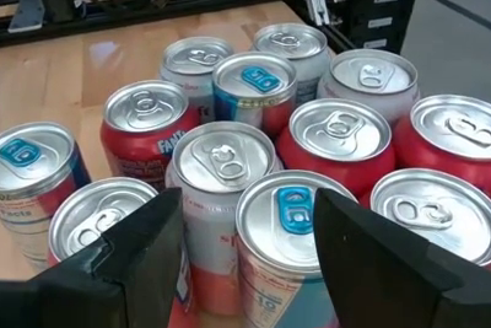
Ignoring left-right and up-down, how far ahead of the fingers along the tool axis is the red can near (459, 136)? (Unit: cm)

10.2 cm

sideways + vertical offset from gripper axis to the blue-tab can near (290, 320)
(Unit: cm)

Right: 2.8 cm, then down: 7.6 cm

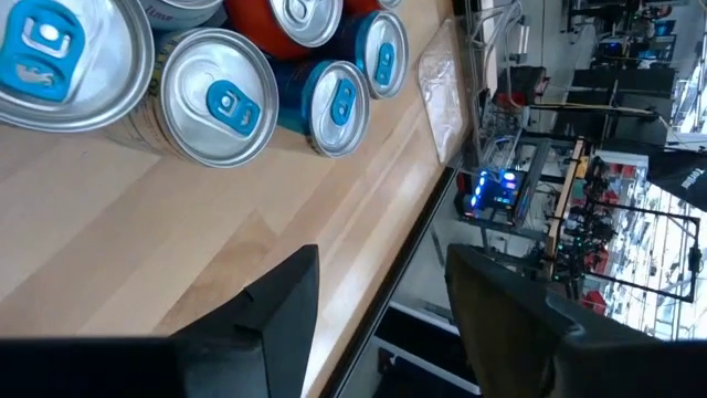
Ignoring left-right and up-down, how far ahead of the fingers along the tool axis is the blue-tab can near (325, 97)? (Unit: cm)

10.0 cm

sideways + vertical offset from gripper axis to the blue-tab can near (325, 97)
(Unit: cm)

Left: 2.4 cm, then up: 4.0 cm

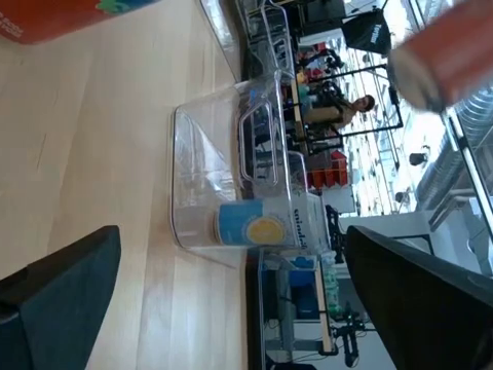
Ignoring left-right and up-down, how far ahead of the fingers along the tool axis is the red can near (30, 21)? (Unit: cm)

6.0 cm

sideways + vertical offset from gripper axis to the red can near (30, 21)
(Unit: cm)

Left: 8.4 cm, then up: 7.2 cm

